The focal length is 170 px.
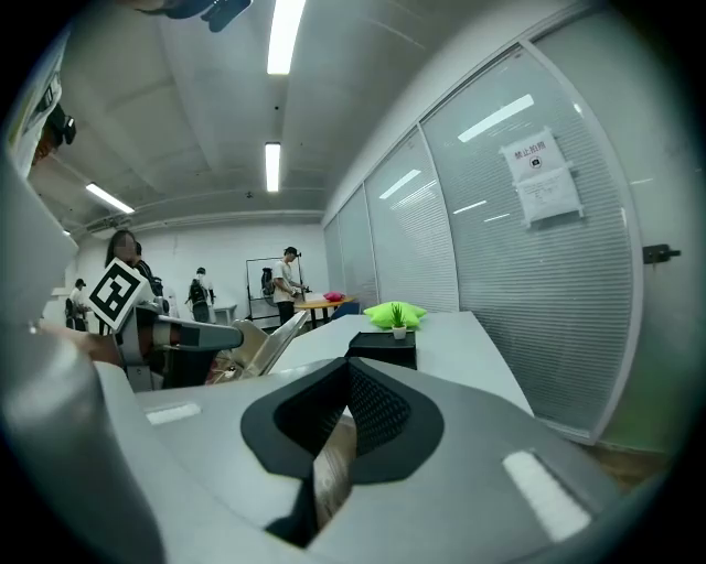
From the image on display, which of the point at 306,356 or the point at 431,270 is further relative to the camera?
the point at 431,270

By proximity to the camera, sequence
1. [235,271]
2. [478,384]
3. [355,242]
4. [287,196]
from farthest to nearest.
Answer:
1. [287,196]
2. [235,271]
3. [355,242]
4. [478,384]

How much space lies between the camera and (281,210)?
3.441m

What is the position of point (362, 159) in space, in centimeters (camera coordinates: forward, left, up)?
(203.6, -15.2, 168.7)

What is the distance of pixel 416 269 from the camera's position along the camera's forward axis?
145.6cm

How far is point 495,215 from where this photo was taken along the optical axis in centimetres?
77.1

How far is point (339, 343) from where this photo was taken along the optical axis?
2.625ft

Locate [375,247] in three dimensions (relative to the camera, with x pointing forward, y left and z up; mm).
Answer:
(2040, -300, 402)

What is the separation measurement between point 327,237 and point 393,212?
8.173 ft

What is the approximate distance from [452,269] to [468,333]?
23.27 inches

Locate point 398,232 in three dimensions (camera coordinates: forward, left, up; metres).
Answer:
(1.617, -0.477, 0.471)

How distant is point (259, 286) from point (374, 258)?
9.001 ft

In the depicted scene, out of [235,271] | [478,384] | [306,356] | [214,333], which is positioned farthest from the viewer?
[235,271]

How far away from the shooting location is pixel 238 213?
121.68 inches

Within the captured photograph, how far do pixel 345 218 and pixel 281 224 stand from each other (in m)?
1.985

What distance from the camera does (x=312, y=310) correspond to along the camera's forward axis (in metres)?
2.706

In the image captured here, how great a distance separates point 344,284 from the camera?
10.251 feet

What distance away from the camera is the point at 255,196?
3.459 metres

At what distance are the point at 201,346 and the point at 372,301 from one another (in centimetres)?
217.5

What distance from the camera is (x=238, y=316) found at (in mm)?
3335

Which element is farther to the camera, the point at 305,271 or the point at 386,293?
the point at 305,271

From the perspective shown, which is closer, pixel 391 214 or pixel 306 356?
pixel 306 356

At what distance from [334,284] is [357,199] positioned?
6.337 feet
